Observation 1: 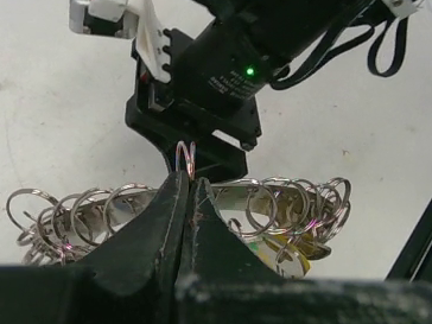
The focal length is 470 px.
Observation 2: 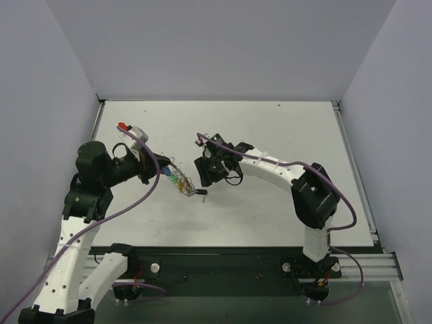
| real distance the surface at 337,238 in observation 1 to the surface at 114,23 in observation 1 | 330 millimetres |
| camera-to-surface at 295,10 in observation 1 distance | 259 millimetres |
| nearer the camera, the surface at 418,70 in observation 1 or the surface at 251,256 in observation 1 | The surface at 251,256 in observation 1 |
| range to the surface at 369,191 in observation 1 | 519 millimetres |
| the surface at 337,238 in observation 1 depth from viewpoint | 489 millimetres |
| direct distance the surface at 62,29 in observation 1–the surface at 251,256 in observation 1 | 525 millimetres |
